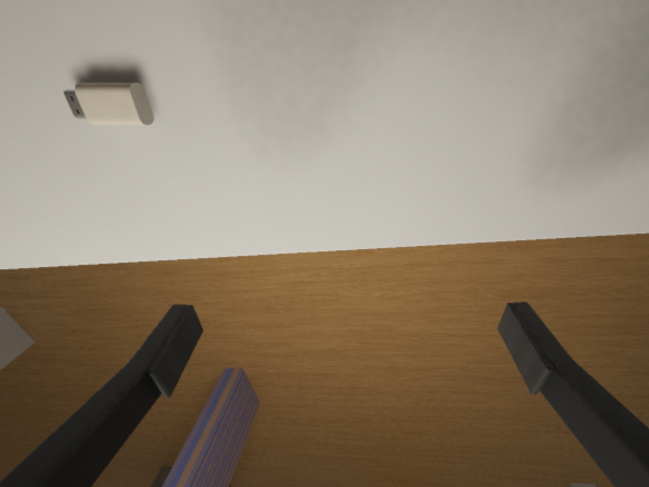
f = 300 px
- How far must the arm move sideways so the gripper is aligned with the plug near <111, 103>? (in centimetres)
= left by 10.2
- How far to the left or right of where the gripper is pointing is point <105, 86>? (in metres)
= left by 0.103
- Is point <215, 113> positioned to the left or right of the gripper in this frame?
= left
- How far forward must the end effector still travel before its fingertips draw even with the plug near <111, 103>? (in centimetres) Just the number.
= 6.5
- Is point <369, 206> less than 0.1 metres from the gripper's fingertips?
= Yes
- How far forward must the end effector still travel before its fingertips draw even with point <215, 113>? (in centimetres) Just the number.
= 6.9
